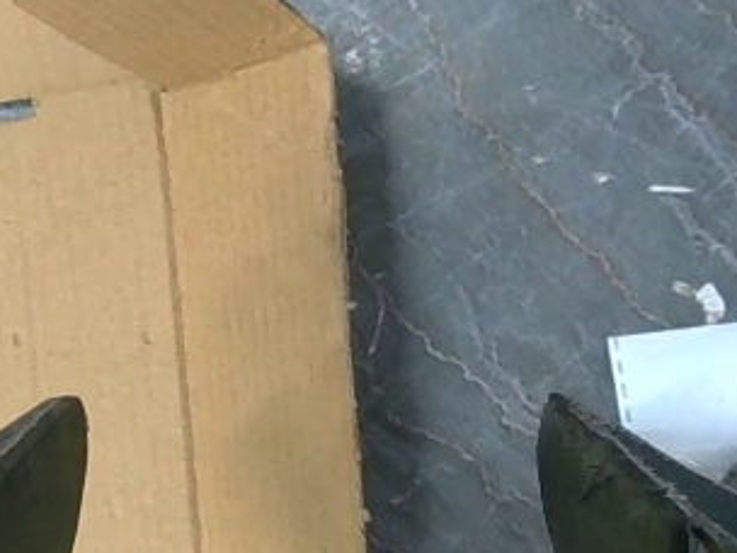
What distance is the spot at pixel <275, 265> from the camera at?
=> Approximately 7.6 inches.
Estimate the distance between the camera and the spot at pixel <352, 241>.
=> Approximately 7.8 inches.
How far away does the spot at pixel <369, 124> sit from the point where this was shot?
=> Approximately 7.8 inches.
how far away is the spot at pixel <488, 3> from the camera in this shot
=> Approximately 7.6 inches.
